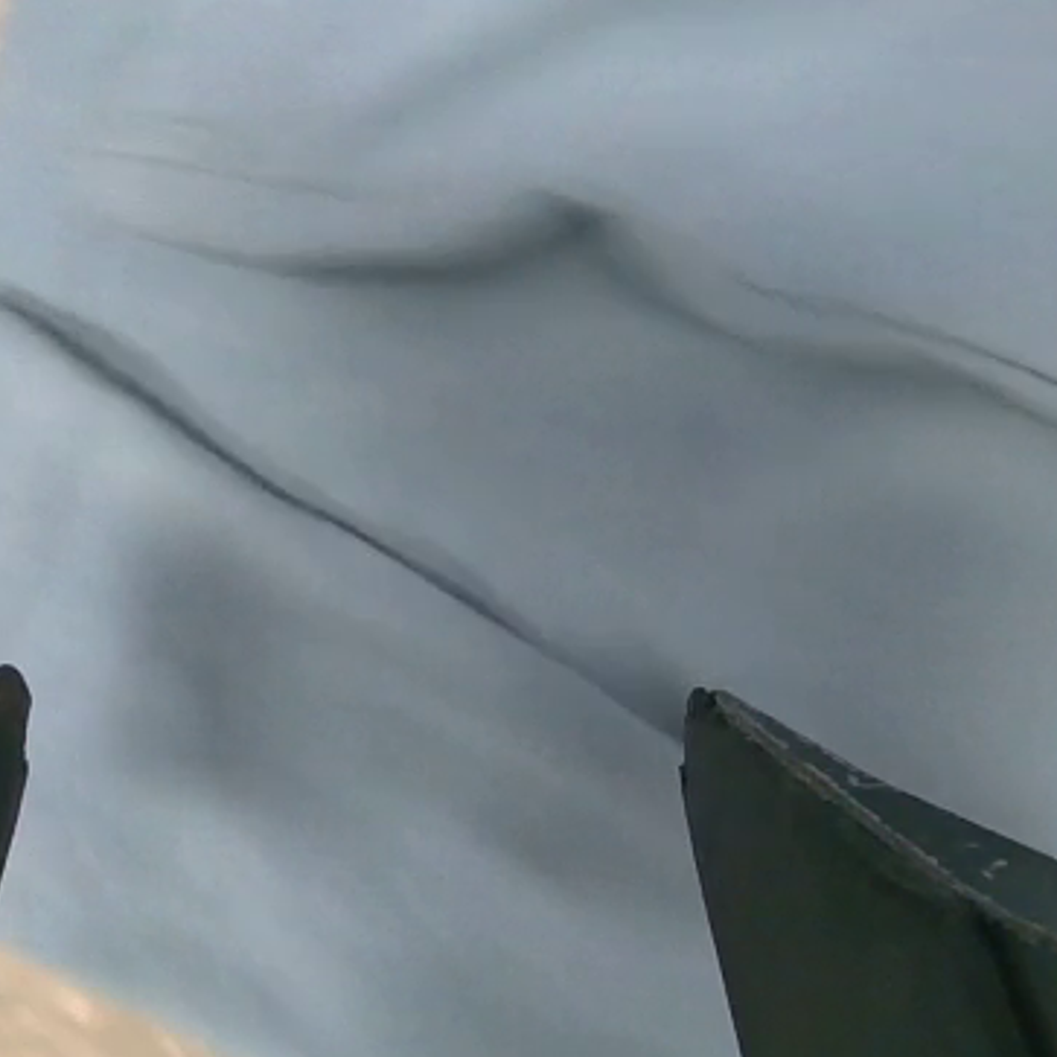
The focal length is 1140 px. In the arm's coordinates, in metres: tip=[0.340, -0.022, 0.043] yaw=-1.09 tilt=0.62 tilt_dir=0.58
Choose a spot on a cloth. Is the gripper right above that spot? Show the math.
Cloth: at (598, 292)
Going straight down, the gripper lands at: (375, 639)
Offset right in the picture ≈ 0.031 m
Offset up in the picture ≈ 0.053 m
Picture right, in the arm's axes = (cos(yaw), sin(yaw)) = (cos(-1.09), sin(-1.09)) = (0.462, -0.887)
Picture up, in the arm's axes = (-sin(yaw), cos(yaw)) = (0.887, 0.462)
Move = offset right × picture right + offset up × picture up = 0.031 × (0.462, -0.887) + 0.053 × (0.887, 0.462) = (0.061, -0.003) m
New position = tip + move = (0.340, -0.022) + (0.061, -0.003) = (0.401, -0.025) m
Distance to move = √(0.061² + (-0.003)²) = 0.061 m
Lined up (within 0.02 m)? 0.061 ≥ 0.02, so no
